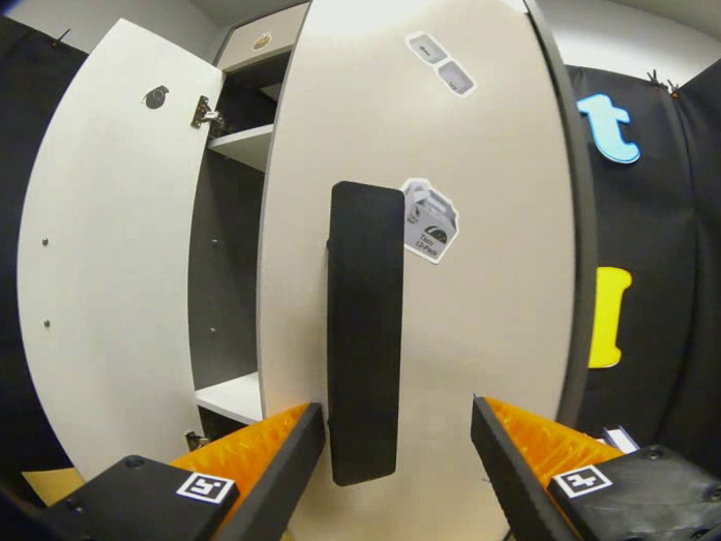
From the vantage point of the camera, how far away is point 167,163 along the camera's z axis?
1.234ft

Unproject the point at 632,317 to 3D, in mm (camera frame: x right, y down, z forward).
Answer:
(764, 163, 695)

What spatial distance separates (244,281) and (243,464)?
50.0cm

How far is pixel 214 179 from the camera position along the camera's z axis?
0.474 m

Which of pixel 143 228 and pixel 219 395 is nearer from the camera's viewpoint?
pixel 143 228

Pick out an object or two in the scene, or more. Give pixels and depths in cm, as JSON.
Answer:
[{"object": "cabinet", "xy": [221, 269], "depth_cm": 50.7}]

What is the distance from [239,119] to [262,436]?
556 mm

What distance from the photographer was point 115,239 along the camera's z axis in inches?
12.53

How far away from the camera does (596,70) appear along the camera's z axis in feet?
2.298

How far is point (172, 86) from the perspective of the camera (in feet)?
1.140

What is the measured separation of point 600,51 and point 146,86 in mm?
1416

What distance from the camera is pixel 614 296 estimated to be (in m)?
0.719

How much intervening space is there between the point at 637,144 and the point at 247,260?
1.097m

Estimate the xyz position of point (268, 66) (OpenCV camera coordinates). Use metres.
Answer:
(-0.159, -0.371, 0.427)

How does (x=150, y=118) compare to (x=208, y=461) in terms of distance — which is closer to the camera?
(x=208, y=461)

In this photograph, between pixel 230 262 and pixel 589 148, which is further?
pixel 589 148

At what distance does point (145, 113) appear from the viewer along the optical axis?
0.321 m

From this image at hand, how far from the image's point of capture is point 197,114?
403 mm
